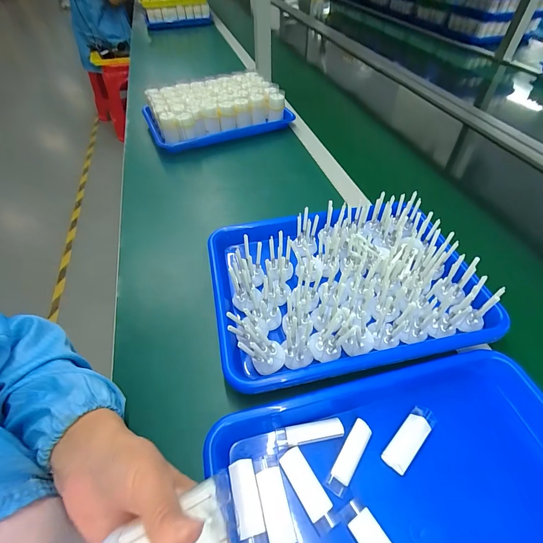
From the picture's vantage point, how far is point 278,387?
12.52 inches

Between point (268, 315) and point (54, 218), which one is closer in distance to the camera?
point (268, 315)

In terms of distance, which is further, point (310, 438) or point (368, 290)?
point (368, 290)

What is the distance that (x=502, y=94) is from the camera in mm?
1465

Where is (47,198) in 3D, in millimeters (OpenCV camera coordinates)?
(-1106, -361, 1542)

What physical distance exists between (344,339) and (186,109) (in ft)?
2.04

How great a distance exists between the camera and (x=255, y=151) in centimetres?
69.7

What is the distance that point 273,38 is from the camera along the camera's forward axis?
92.03 inches

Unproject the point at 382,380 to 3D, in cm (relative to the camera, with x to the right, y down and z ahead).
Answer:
(11.5, 11.3, 32.4)

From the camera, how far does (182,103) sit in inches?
27.88

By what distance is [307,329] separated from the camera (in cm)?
37.1

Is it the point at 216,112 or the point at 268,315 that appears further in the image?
the point at 216,112

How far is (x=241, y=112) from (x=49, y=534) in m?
0.76

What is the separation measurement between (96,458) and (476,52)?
168.8cm

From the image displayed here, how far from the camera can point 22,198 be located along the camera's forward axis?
1522 millimetres

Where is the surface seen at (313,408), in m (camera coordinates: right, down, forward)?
(0.042, 0.136, 0.312)

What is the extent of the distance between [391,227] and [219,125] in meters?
0.49

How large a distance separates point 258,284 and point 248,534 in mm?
257

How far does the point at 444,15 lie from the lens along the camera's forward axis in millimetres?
1293

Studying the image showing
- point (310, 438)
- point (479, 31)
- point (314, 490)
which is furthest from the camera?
point (479, 31)

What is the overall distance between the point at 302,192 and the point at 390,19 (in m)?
1.54

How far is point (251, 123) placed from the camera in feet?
2.46

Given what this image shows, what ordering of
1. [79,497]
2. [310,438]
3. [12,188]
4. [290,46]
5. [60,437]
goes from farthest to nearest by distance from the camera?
[290,46]
[12,188]
[310,438]
[60,437]
[79,497]
